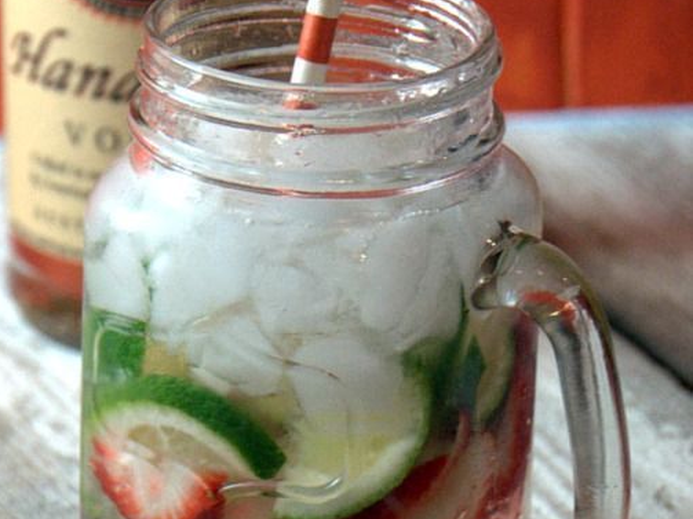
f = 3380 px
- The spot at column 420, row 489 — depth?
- 60.9 centimeters.
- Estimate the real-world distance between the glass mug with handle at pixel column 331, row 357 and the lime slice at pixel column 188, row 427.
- 3.1 centimeters.
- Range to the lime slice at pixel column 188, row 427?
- 61.2 centimeters.
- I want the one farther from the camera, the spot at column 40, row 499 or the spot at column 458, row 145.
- The spot at column 40, row 499.
